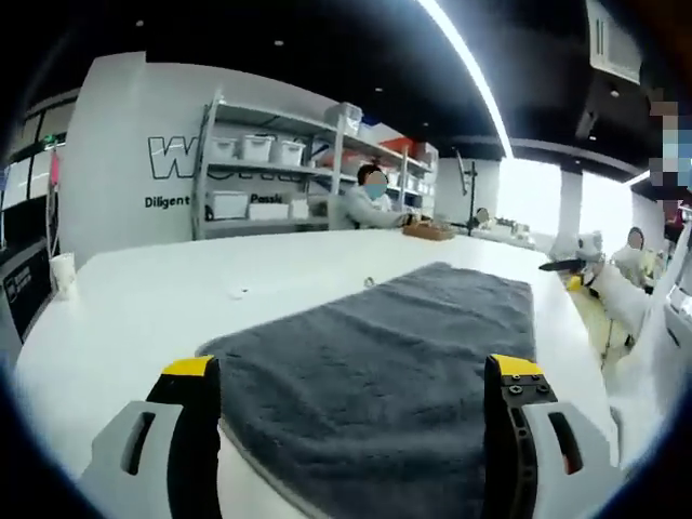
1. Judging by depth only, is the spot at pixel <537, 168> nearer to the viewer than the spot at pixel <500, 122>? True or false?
False
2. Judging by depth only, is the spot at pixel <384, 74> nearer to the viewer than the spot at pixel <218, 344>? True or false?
False
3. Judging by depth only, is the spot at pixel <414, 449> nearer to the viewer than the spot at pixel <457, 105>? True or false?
True
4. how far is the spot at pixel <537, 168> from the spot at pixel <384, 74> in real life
It's about 470 cm.
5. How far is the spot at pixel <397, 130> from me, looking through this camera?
434 cm, roughly.
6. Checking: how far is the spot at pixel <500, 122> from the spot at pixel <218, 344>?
Roughly 428 cm.
